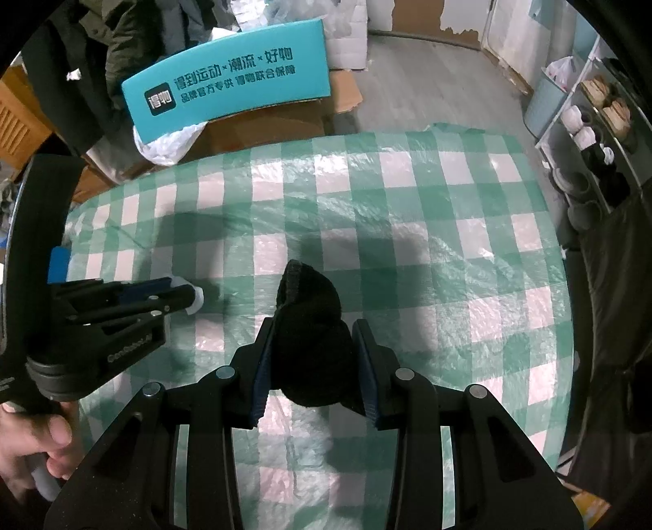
Q1. Depth of the surface at (178, 336) from the viewer? Report lengths in centimeters. Digits only.
A1. 20.6

Q2. Depth of the surface at (243, 462) from the viewer? Report lengths in centimeters. Digits only.
A2. 16.2

Q3. Depth of the surface at (373, 89) from the viewer? Report lengths in centimeters. Digits only.
A3. 76.1

Q4. Depth of the surface at (179, 81) from the viewer? Report lengths in centimeters. Digits only.
A4. 27.2

Q5. Depth of the surface at (192, 274) from the viewer? Report lengths in centimeters. Digits only.
A5. 22.0

Q6. Depth of the surface at (489, 234) from the viewer? Report lengths in centimeters. Digits only.
A6. 18.4

Q7. Depth estimate for the surface at (370, 207), please. Report lengths in centimeters. Digits only.
A7. 20.9

